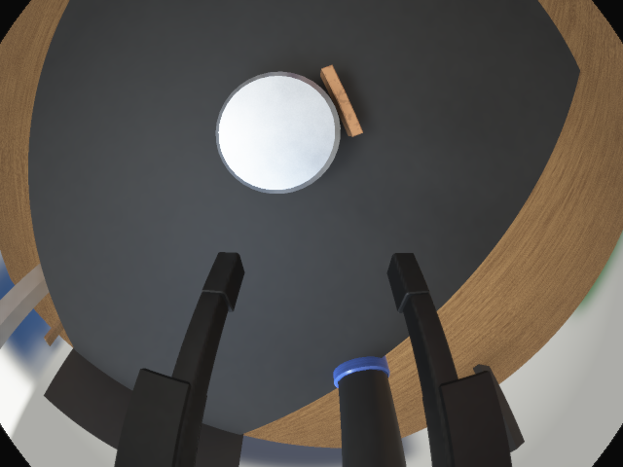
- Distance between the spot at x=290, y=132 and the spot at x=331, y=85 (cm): 4.5
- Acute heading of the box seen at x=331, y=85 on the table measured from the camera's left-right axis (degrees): 65
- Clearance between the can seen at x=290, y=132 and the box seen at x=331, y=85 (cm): 0.4
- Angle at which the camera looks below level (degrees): 64
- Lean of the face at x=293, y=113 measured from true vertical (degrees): 90
